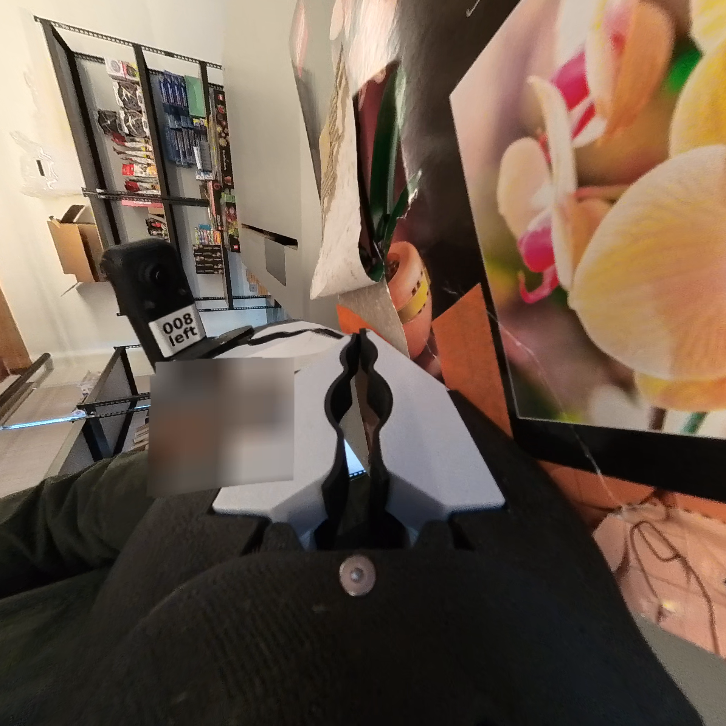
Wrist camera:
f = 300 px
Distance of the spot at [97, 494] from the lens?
31.2 cm.
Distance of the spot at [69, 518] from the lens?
30.4 cm.
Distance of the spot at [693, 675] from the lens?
10.2 cm.
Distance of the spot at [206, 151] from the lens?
322.1 cm.
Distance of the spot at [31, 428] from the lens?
278.4 cm.
